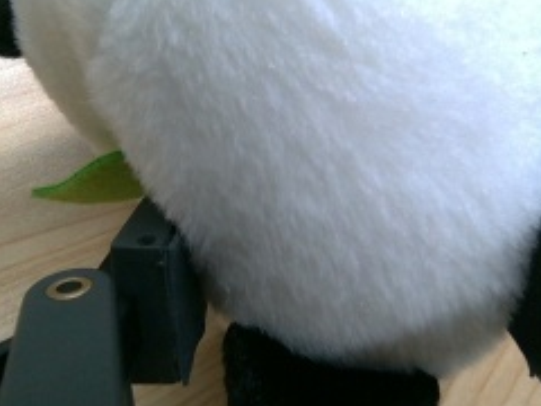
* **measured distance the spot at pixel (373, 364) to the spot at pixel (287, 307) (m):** 0.017
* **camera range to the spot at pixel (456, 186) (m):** 0.077
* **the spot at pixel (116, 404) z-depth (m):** 0.051
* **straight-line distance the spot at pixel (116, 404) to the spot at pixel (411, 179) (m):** 0.052
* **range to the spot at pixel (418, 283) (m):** 0.073
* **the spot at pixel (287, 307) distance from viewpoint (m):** 0.076
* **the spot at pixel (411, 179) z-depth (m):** 0.076
